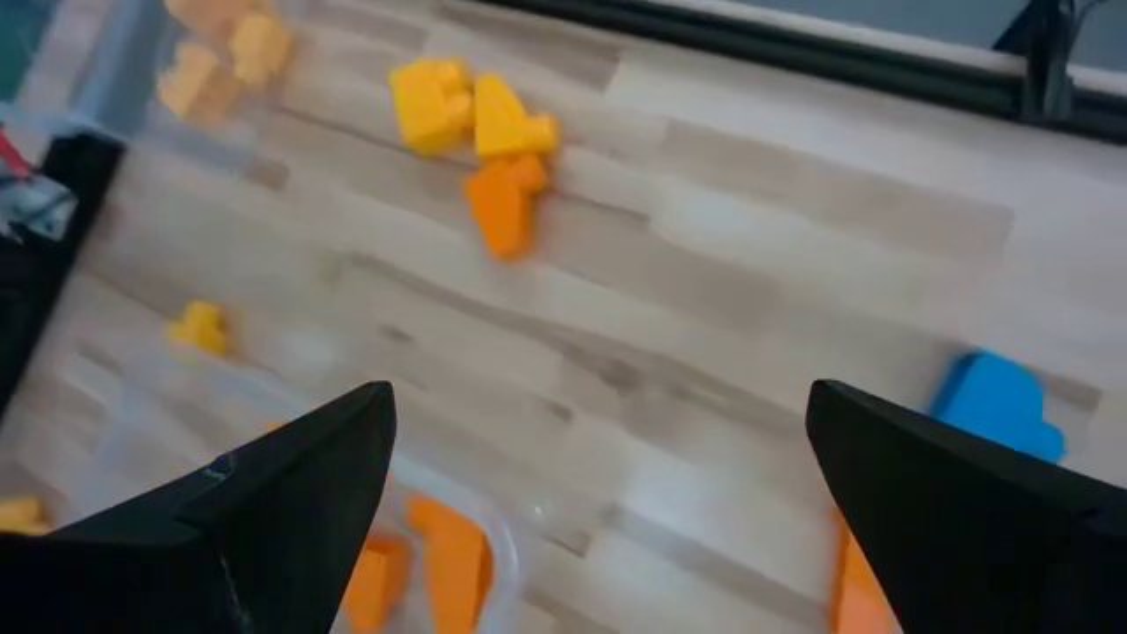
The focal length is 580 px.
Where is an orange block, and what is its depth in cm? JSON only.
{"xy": [506, 184], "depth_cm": 40.6}
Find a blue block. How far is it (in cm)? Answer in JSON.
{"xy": [988, 404], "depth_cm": 30.4}
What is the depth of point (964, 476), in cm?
7.2
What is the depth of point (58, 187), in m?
0.546
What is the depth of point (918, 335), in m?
0.346
